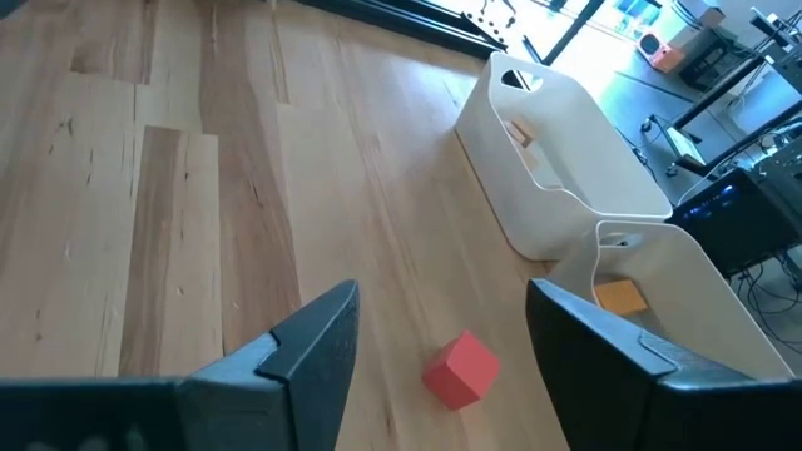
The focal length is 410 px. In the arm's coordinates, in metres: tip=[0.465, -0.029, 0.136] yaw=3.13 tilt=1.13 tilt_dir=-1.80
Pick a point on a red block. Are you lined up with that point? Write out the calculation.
Red block: pixel (460, 373)
Where the gripper would land, going straight down: (313, 430)
Offset right in the picture: about 0.074 m
Offset up in the picture: about 0.032 m
Picture right, in the arm's axes = (cos(yaw), sin(yaw)) = (cos(3.13), sin(3.13)) = (-1.000, 0.012)
Picture up, in the arm's axes = (-sin(yaw), cos(yaw)) = (-0.012, -1.000)
Move = offset right * picture right + offset up * picture up = 0.074 * (-1.000, 0.012) + 0.032 * (-0.012, -1.000) = (-0.074, -0.031) m
Goal = tip + move = (0.465, -0.029) + (-0.074, -0.031) = (0.391, -0.060) m
Length of the move = sqrt((-0.074)^2 + (-0.031)^2) = 0.080 m
Lined up (within 0.02 m)? 0.080 >= 0.02, so no
